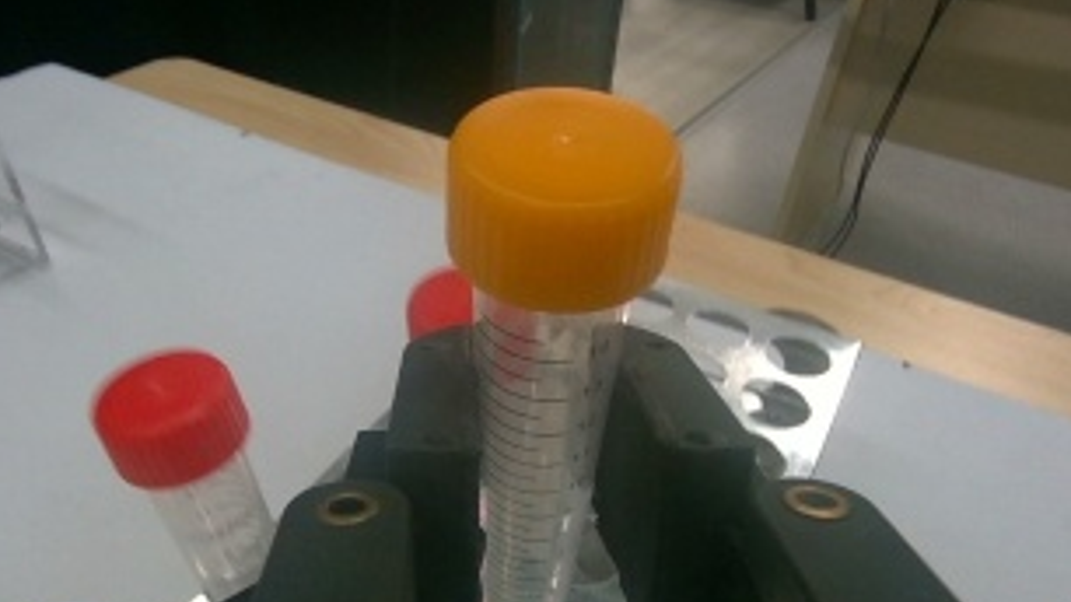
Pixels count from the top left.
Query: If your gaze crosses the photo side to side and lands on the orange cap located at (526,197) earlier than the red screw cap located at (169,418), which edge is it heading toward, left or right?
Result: Left
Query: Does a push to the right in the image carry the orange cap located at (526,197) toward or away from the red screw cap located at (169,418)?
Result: Away from
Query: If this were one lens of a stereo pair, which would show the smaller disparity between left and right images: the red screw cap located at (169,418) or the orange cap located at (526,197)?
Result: The red screw cap
